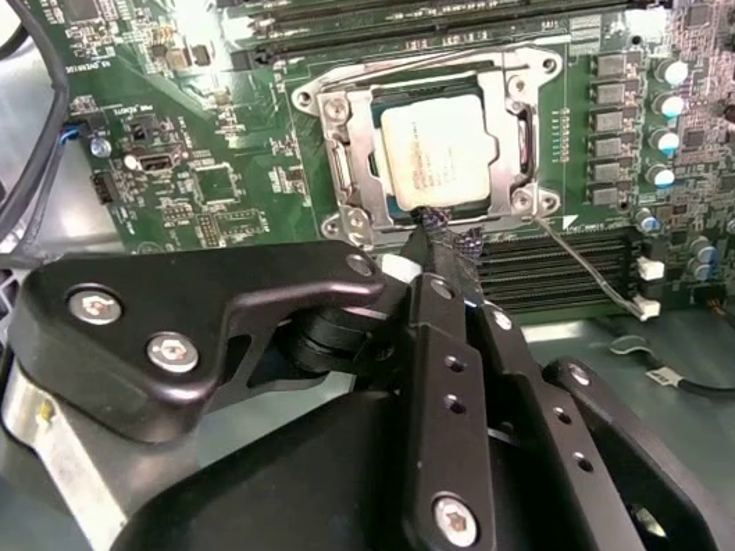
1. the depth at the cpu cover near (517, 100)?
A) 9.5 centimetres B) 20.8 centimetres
B
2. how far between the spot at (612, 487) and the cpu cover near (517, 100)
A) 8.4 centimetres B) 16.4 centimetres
B
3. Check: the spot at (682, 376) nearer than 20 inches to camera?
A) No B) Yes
B
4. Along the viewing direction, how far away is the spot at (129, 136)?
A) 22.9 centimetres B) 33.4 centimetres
A
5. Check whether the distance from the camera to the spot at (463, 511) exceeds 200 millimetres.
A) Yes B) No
B
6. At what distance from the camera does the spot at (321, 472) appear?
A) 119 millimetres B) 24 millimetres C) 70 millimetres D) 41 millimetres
C
